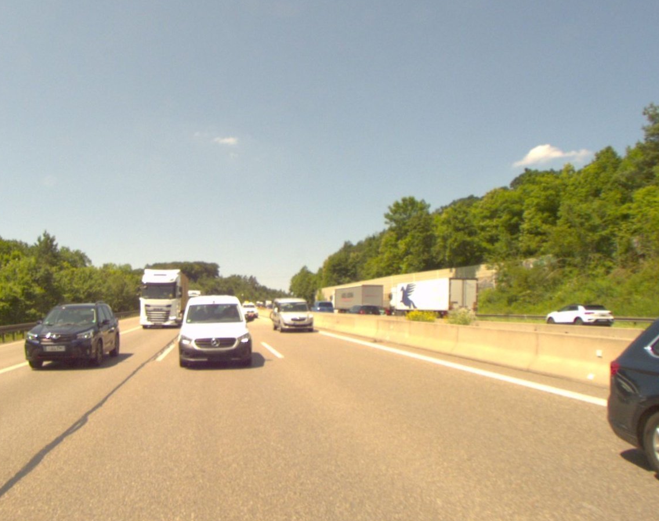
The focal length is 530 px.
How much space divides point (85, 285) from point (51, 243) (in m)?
7.71

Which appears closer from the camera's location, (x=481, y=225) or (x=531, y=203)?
(x=531, y=203)

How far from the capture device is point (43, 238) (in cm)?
5757

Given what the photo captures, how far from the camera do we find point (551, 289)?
58.3 meters

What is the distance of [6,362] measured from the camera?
1431 cm

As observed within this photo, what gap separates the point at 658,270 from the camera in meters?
47.0

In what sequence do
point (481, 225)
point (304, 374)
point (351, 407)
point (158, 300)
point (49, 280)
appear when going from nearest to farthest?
1. point (351, 407)
2. point (304, 374)
3. point (158, 300)
4. point (49, 280)
5. point (481, 225)

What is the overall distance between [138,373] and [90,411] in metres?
4.78

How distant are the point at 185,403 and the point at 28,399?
301 centimetres

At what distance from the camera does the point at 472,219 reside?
75.7 meters

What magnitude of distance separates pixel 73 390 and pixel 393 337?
12.7 m

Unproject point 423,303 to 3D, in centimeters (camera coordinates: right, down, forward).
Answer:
(863, 450, 5704)

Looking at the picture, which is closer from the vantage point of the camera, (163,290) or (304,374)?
(304,374)

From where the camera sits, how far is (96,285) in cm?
6356

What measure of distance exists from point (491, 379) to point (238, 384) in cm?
511

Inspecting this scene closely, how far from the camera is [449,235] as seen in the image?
75919 mm

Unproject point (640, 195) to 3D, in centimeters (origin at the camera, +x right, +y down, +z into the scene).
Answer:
(2569, -522, 5416)

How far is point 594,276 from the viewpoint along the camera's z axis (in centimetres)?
5504

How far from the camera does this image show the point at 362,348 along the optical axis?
18.4m

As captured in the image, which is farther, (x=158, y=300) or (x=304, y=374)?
(x=158, y=300)

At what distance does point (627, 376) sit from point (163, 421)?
5.40 m

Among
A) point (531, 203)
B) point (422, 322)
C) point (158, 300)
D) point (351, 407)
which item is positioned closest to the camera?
point (351, 407)

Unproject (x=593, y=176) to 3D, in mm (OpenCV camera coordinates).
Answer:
(25261, -8052, 62187)
